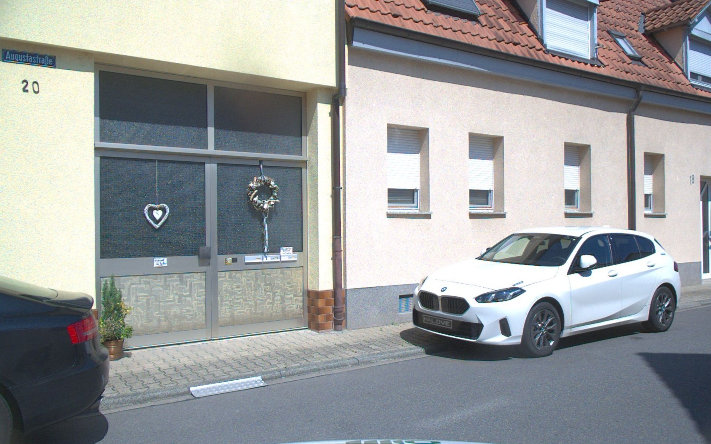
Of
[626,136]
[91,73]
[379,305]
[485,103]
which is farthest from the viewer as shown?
[626,136]

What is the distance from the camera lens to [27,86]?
6.32 meters

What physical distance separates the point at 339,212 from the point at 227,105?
6.75 feet

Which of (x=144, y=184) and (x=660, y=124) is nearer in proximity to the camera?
(x=144, y=184)

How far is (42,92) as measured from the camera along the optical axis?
21.0ft

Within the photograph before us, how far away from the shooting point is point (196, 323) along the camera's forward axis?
25.0 ft

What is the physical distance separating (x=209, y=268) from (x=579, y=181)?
779 centimetres

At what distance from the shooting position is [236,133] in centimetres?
802

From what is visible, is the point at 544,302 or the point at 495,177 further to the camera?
the point at 495,177

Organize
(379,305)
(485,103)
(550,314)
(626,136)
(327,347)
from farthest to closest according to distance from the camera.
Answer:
1. (626,136)
2. (485,103)
3. (379,305)
4. (327,347)
5. (550,314)

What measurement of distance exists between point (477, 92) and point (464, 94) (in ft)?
1.07

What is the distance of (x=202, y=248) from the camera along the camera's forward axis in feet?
25.2

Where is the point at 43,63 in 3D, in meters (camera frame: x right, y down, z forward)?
(-3.41, -1.59, 6.40)

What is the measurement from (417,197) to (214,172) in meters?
3.38

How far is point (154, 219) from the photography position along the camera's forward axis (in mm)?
7343

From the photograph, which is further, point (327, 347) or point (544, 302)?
point (327, 347)

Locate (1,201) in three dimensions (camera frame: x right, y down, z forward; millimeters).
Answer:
(-3705, -170, 6155)

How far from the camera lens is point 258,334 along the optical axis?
26.5ft

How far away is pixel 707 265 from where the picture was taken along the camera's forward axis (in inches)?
596

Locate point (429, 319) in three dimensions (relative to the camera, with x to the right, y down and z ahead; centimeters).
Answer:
(85, 120, 747)

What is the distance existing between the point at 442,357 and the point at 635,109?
8.06 meters

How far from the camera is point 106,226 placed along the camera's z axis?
7023 millimetres

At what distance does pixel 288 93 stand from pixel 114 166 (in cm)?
258
